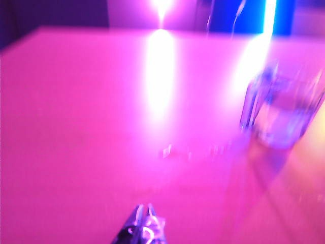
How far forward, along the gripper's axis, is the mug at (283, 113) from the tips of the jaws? 20 cm.
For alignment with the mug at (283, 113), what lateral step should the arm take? 15 cm to the right.
